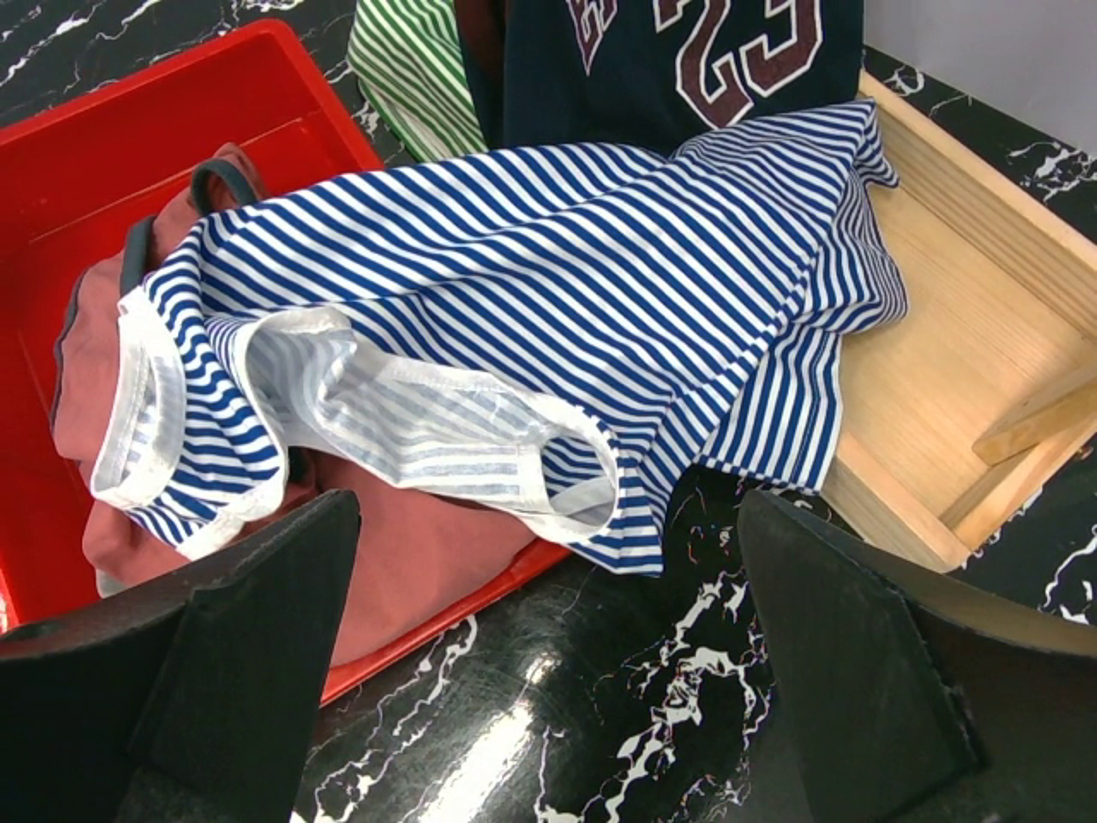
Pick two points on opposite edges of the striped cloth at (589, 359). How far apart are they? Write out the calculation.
True span ≈ 44.0 cm
Endpoints: (111, 426), (896, 317)
Span in pixels = √((896 - 111)² + (426 - 317)²) = 793 px
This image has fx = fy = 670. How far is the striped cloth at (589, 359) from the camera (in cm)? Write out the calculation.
Distance from the camera = focal length × true span / span in pixels = 670 × 44.0 / 793 = 37.2 cm
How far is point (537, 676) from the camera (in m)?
0.39
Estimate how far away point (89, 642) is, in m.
0.07
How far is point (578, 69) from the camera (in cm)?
35.9
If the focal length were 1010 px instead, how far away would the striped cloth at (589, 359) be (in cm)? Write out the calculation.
Distance from the camera = focal length × true span / span in pixels = 1010 × 44.0 / 793 = 56.0 cm
